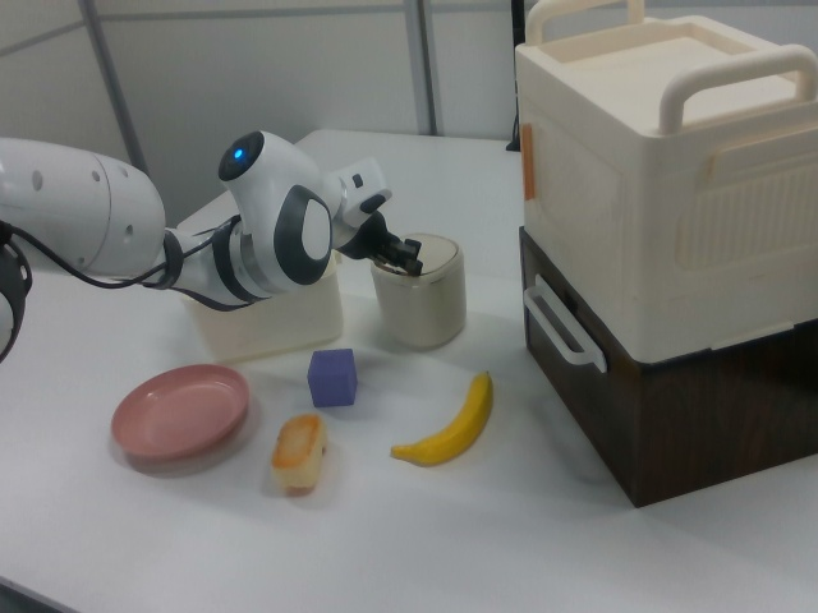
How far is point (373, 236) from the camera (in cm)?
100.1
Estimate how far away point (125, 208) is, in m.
0.65
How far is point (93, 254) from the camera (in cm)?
64.8
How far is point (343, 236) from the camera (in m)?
0.96
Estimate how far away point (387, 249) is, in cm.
102.9
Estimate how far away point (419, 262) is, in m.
1.12
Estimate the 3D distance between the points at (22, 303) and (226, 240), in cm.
32.7
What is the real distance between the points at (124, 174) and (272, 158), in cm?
21.5
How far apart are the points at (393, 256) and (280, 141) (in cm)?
24.8
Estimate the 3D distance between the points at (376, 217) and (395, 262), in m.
0.09
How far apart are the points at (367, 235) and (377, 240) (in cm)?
2.0
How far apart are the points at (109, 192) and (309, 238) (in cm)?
25.3
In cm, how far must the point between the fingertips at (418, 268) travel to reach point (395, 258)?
7.0
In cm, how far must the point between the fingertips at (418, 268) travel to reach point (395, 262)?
7.4
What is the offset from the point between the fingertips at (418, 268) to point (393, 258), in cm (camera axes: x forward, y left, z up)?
-7.2, 3.6, 1.1
